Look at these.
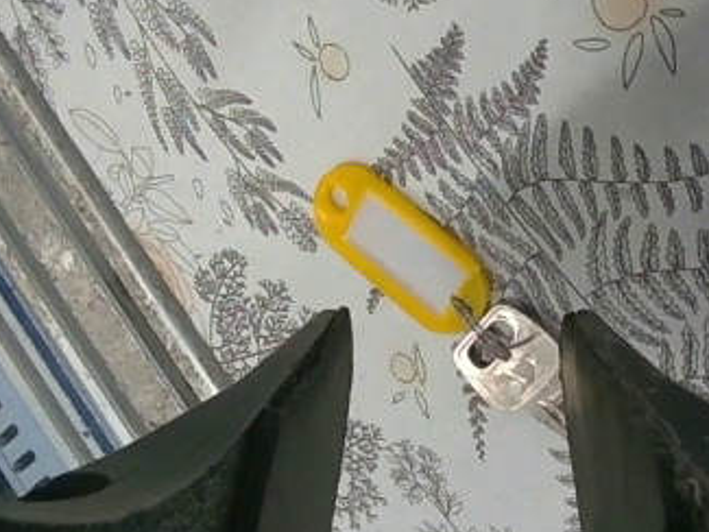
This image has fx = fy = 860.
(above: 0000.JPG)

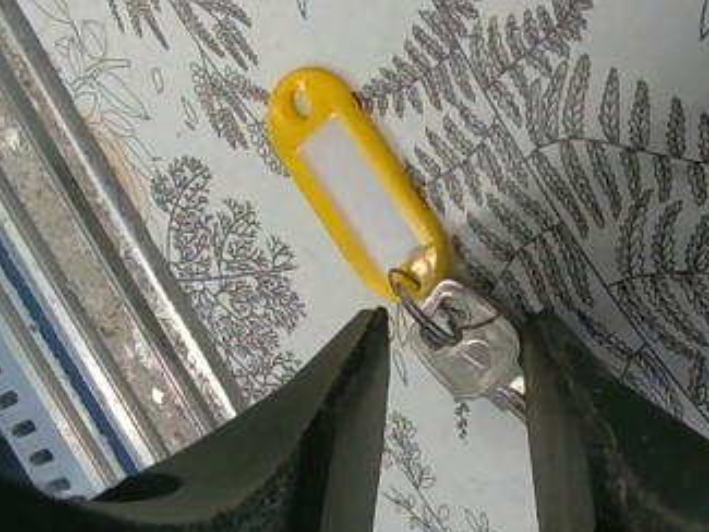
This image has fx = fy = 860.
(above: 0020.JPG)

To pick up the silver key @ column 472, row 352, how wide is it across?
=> I'd say 2 cm.
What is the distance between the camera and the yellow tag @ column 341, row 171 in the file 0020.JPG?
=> Roughly 16 cm from the viewpoint.
